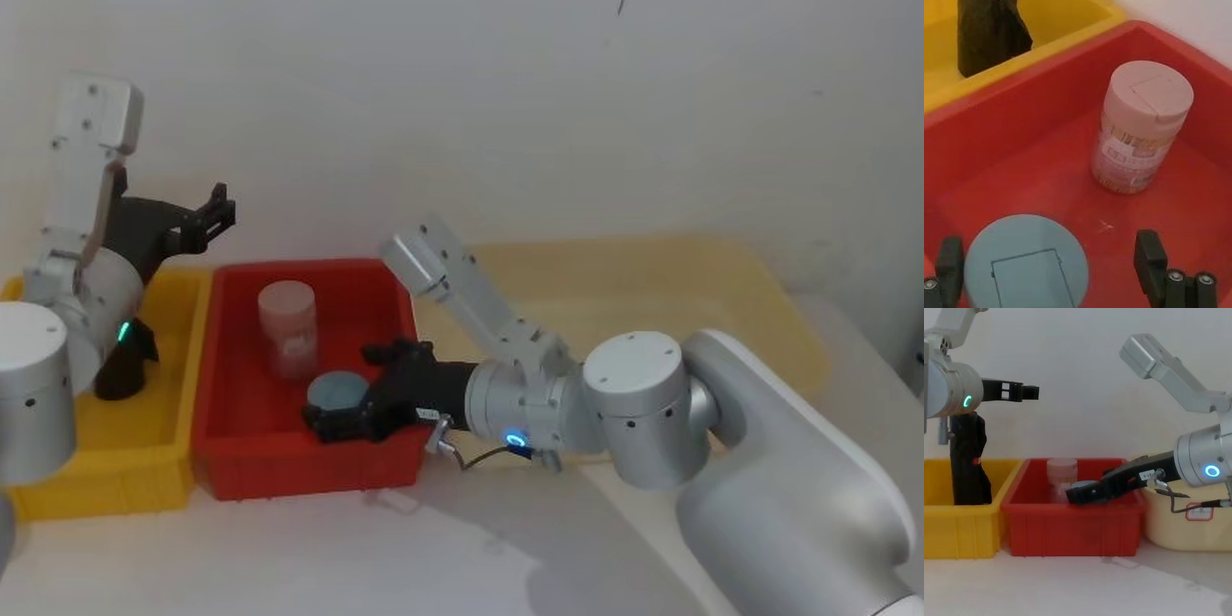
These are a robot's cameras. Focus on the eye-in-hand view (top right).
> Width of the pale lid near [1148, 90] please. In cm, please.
4.6 cm
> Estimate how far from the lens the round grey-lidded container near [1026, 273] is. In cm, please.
15.9 cm
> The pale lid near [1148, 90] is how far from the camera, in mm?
239 mm
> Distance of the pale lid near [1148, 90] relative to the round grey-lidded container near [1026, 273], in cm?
13.5 cm
